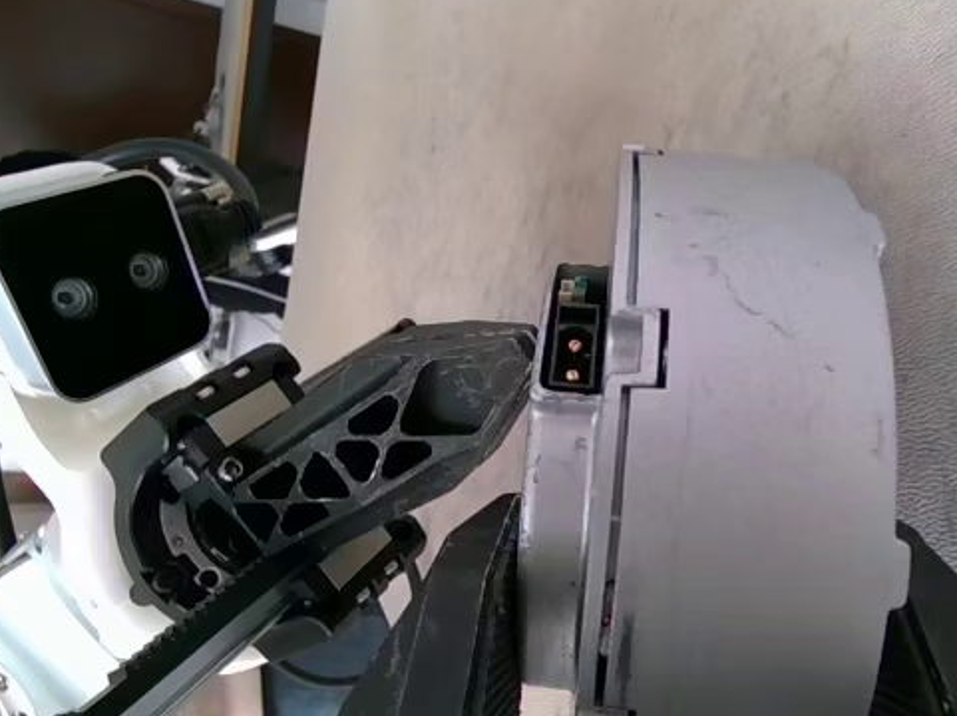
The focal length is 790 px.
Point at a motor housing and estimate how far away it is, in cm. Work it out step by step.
Location: (729, 504)
Endpoints: (524, 495), (893, 520)
Span in the image = √((893 − 524)² + (520 − 495)²) = 370 px
Actual span ≈ 3.5 cm
Depth = focal length × actual span / span in the image = 790 × 3.5 / 370 = 7.5 cm
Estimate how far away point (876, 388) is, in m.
0.071
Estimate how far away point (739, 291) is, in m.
0.077
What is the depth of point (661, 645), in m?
0.071
